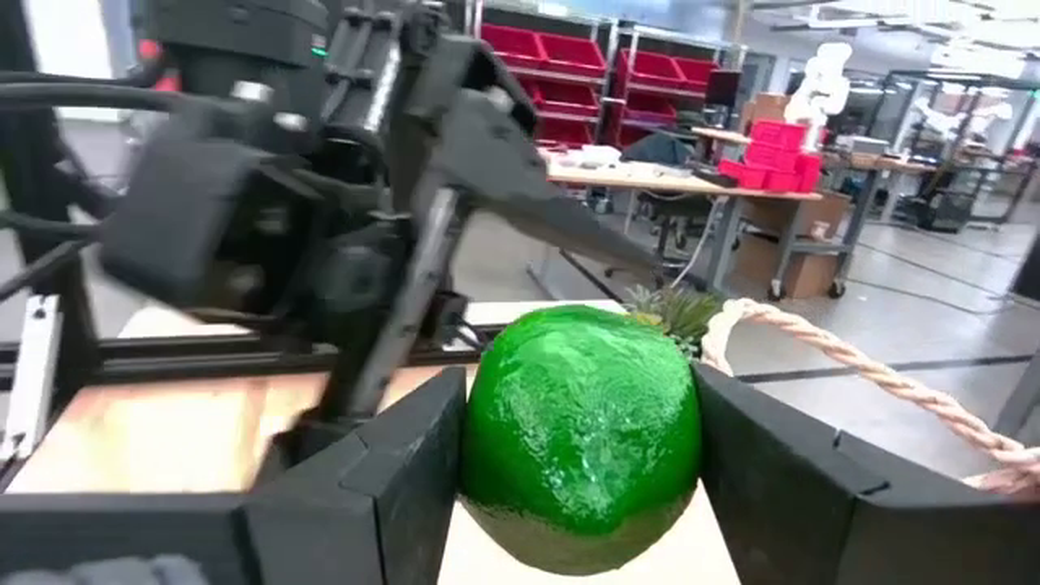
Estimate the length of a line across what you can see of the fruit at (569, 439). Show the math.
Physical size ≈ 4.0 cm
Opposite edges: (467, 419), (698, 465)
Size in pixels = √((698 − 467)² + (465 − 419)²) = 236 px
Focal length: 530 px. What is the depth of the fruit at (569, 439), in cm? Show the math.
Distance from the camera = focal length × physical size ÷ size in pixels = 530 × 4.0 ÷ 236 = 9.0 cm
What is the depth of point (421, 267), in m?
0.184
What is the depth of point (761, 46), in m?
4.766
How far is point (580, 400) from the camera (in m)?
0.085
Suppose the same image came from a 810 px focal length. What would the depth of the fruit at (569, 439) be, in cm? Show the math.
Distance from the camera = focal length × physical size ÷ size in pixels = 810 × 4.0 ÷ 236 = 13.7 cm
